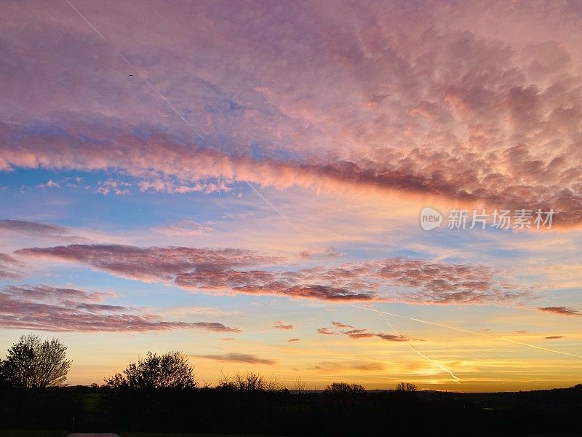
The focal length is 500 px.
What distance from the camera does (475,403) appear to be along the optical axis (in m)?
70.2

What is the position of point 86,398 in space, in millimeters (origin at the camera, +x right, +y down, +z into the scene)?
(-27051, 23688, 65562)

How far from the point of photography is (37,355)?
214ft

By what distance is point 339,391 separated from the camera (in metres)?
78.4

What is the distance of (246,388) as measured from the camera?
67000mm

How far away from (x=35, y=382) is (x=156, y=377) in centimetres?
1521

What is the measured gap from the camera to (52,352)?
2613 inches

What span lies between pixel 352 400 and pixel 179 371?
79.9 ft

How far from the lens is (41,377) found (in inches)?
2549

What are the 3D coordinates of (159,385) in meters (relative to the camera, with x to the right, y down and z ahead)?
(-17.59, 22.37, 66.50)

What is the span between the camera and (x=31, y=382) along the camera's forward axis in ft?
209

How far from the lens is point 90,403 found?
66.2 meters

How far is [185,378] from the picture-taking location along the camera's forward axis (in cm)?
6744

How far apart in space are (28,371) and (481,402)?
6324 centimetres

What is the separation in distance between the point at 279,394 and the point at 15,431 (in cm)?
3352

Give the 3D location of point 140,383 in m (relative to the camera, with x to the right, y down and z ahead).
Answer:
(-19.98, 21.91, 66.00)
